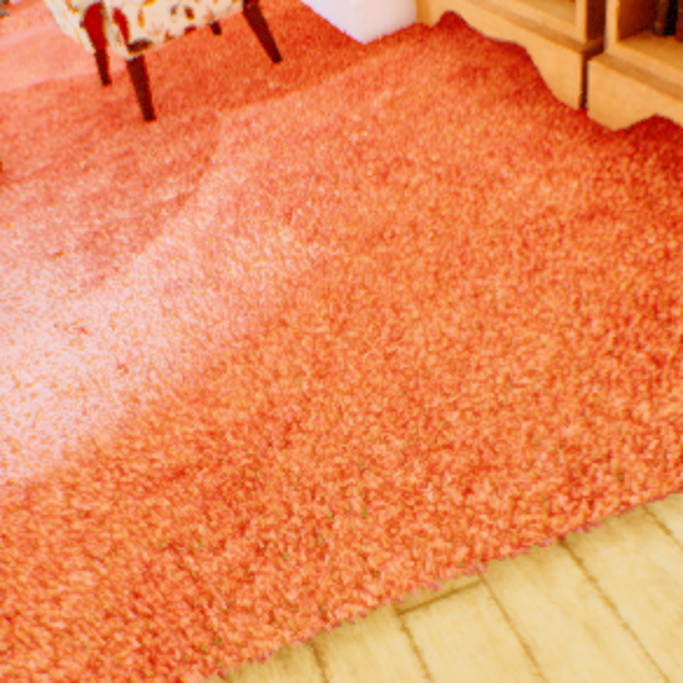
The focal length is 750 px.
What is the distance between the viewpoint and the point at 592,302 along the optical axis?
1920 mm

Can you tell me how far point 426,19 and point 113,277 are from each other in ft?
6.41

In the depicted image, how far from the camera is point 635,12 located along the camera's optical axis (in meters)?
2.43

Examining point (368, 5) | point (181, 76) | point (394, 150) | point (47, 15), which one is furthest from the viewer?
point (47, 15)

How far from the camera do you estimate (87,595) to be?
1492 mm

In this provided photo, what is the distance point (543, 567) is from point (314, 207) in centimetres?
161

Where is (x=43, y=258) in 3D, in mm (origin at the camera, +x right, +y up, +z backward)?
(-1119, 287, -2835)

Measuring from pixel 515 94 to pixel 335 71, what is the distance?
959mm

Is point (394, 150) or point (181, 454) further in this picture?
point (394, 150)

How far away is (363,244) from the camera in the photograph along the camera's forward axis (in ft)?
7.78

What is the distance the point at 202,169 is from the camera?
311 centimetres

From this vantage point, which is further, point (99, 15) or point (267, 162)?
point (99, 15)

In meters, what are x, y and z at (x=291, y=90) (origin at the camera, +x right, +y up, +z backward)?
(-0.24, 1.06, -3.55)

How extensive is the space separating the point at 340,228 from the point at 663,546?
1.47 metres

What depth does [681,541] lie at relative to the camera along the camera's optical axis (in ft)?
4.45

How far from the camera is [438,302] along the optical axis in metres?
2.06

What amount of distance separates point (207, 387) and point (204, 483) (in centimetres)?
36

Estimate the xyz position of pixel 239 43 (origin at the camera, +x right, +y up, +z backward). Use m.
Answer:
(-0.55, 1.50, -4.24)

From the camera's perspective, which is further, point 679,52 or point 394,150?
point 394,150

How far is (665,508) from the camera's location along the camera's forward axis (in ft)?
4.66

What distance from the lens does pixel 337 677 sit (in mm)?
1266

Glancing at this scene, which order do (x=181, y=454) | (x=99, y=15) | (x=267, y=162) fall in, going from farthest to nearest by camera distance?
(x=99, y=15), (x=267, y=162), (x=181, y=454)

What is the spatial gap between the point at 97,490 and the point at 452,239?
1.24 m
